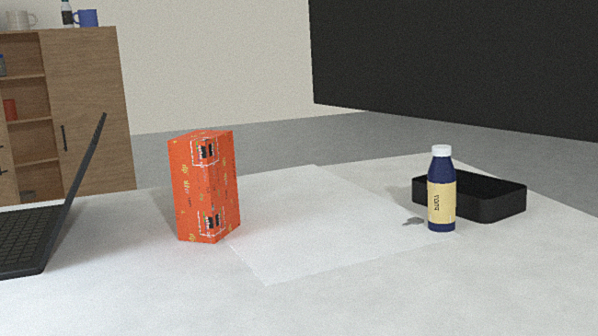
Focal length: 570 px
- the box near (x=204, y=185) camera depth: 90.3 cm.
- more remote of the tray near (x=480, y=191) and point (x=35, y=156): Point (x=35, y=156).
- depth of point (x=17, y=271): 84.7 cm.
- point (x=282, y=254) vs point (x=42, y=206) nearer: Point (x=282, y=254).
- point (x=358, y=287)/the bottle near (x=442, y=191) farther from lens: The bottle near (x=442, y=191).
- nearer to lens (point (x=169, y=207) / point (x=485, y=200)): Point (x=485, y=200).
